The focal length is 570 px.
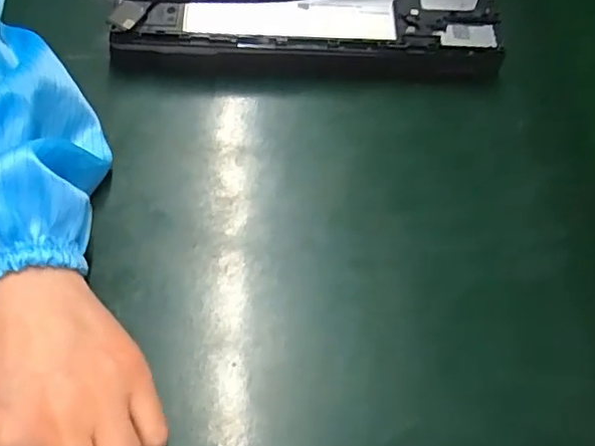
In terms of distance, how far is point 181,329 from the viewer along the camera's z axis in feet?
0.975

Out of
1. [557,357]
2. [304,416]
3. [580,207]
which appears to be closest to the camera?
[304,416]

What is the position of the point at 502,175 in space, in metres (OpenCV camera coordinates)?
(0.117, -0.028, 0.359)

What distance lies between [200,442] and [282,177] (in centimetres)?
15.3

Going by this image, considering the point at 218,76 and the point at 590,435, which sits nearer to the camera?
the point at 590,435

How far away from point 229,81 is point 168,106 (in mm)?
43

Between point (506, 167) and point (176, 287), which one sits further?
point (506, 167)

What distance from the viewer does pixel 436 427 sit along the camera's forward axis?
293 millimetres

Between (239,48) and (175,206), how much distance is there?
0.350 feet

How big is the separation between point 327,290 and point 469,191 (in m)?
0.106

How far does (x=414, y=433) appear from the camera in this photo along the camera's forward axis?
0.950ft

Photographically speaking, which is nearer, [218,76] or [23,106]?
[23,106]

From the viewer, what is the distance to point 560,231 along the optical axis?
0.351 meters

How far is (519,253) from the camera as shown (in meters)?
0.344

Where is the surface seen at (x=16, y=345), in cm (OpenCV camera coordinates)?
(-12.0, 5.2, 22.9)

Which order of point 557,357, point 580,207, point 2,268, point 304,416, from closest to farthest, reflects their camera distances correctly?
point 2,268 < point 304,416 < point 557,357 < point 580,207

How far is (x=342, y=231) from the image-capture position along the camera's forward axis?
1.082 feet

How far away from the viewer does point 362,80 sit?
1.223 feet

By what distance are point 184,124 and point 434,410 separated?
214 millimetres

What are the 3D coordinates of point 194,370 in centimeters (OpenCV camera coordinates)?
(-5.4, 7.5, 28.9)

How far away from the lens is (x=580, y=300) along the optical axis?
0.336m

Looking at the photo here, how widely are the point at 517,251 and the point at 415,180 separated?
0.068 meters

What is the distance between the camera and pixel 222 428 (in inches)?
11.00
